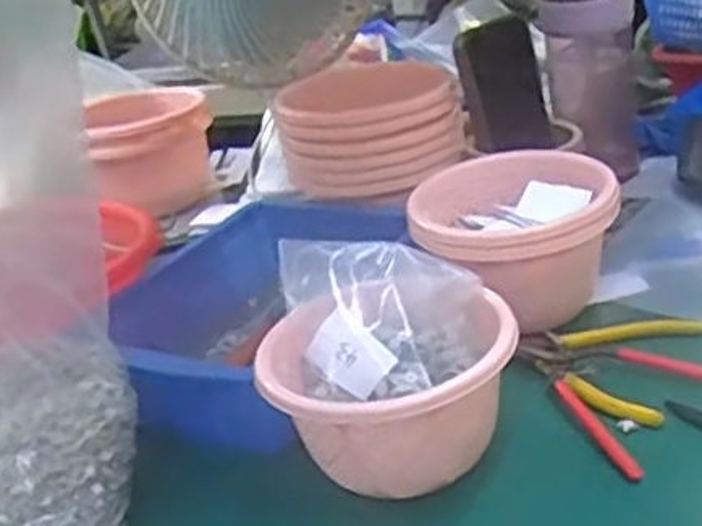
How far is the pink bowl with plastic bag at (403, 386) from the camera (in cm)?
57.9
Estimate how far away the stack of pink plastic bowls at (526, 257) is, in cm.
72.5
